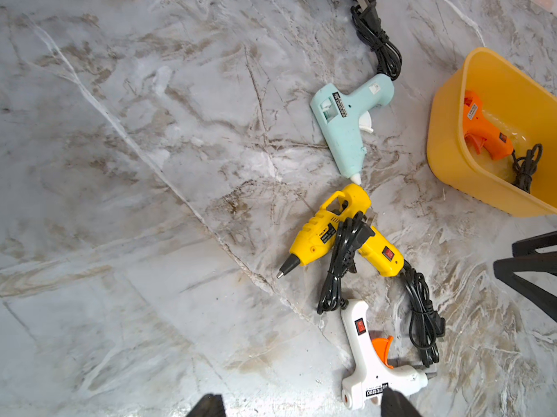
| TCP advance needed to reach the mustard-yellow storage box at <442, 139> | 30.5 centimeters |
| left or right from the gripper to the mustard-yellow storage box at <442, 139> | right |
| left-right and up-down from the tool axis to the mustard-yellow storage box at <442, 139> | right by 17.4 centimeters; up by 4.8 centimeters |
